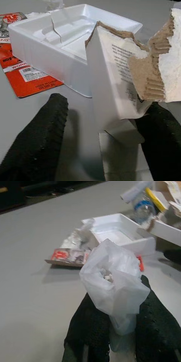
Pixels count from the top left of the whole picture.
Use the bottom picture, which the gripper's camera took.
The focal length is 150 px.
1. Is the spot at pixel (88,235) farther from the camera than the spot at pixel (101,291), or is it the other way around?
the spot at pixel (88,235)
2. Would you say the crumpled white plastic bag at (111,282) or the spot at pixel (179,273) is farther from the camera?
the spot at pixel (179,273)
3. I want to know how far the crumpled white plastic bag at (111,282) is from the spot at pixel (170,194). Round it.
0.38 meters
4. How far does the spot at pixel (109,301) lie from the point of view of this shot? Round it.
0.06 meters
